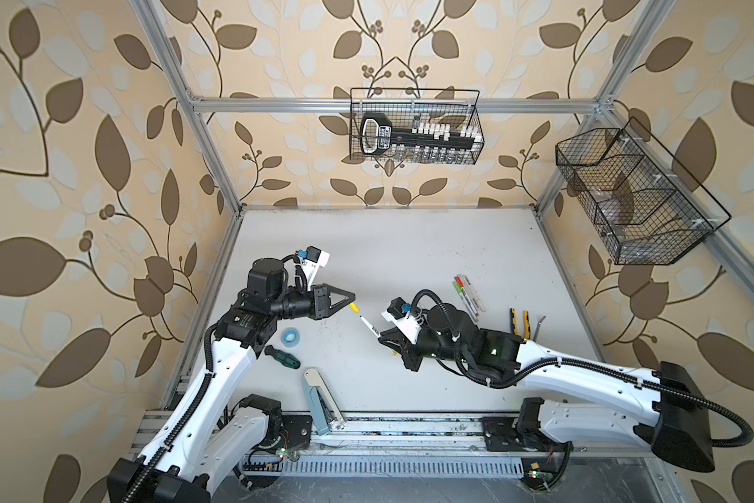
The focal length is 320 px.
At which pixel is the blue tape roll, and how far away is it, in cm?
(290, 336), 91.1 cm
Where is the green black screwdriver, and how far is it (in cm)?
(288, 359), 84.7 cm
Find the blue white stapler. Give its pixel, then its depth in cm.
(328, 417), 75.1 cm
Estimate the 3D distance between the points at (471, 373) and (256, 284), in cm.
40.4
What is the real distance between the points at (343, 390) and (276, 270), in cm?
42.3
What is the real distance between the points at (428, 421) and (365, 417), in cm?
15.3
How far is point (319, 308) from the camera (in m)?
0.616
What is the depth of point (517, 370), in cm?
51.1
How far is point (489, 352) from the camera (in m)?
0.549
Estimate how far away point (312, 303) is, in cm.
63.5
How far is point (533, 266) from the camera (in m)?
1.057
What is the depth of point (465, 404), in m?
0.804
